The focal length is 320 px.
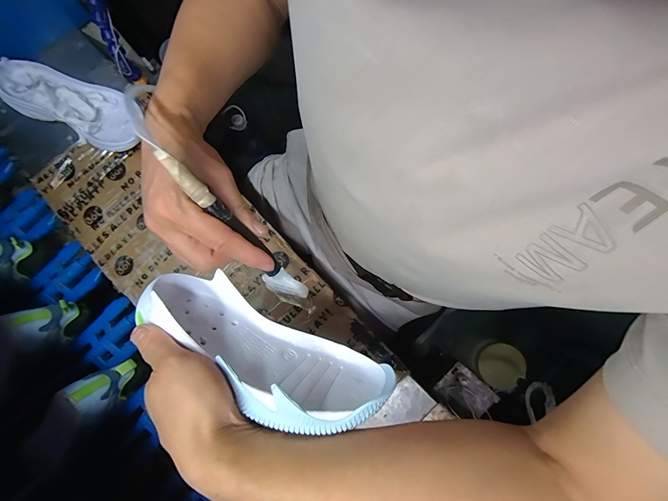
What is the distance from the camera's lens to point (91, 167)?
55.3cm

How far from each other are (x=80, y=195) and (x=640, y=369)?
723 millimetres

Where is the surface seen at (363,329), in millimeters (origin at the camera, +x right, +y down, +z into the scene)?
(46, 123, 490)

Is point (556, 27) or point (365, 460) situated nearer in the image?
point (556, 27)

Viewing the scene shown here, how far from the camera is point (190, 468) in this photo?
0.198 meters

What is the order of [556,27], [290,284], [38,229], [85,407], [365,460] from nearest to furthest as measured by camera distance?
[556,27]
[365,460]
[290,284]
[85,407]
[38,229]

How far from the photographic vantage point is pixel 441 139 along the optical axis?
0.165 metres

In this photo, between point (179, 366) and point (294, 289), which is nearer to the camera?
point (179, 366)

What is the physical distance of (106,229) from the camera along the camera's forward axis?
0.535 metres

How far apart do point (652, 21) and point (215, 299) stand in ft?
1.129

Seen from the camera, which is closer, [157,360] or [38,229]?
[157,360]

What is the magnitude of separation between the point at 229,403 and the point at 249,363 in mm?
48

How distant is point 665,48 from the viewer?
0.108m

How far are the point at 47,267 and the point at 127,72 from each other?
0.373 meters

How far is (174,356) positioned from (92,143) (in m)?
0.504

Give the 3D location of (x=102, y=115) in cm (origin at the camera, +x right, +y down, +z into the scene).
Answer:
(-39.8, -23.2, 54.9)

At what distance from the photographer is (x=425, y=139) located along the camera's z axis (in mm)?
171

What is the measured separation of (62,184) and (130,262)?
190 millimetres

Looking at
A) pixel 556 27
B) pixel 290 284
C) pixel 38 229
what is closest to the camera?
pixel 556 27

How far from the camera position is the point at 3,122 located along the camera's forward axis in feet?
1.913

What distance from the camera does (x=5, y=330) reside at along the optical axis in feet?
1.494

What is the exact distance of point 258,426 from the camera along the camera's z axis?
0.228 metres

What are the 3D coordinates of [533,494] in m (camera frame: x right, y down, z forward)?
(0.114, 0.140, 0.181)
